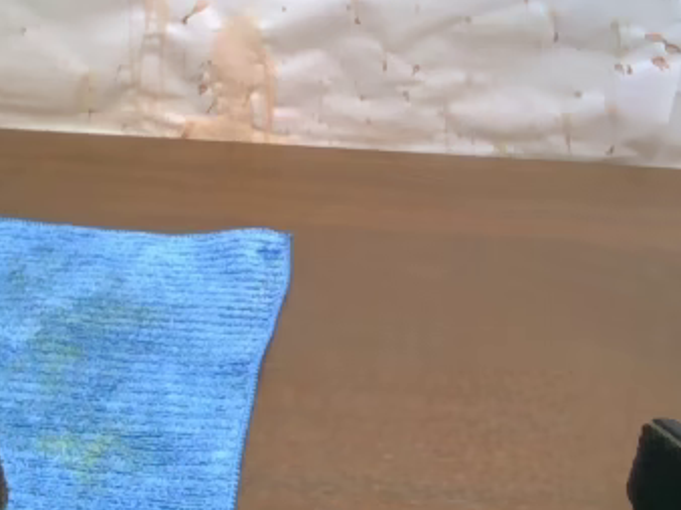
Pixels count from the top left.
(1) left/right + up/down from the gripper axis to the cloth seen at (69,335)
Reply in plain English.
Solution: To center the cloth seen at (69,335) on the tool axis, the gripper moves 0.148 m to the left and 0.152 m down.
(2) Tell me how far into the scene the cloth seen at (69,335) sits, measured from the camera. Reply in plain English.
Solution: The cloth has a depth from the camera of 0.373 m.
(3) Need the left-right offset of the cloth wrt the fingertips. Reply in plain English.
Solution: Laterally, the cloth lies away from the gripper tips by 0.148 m to the left.
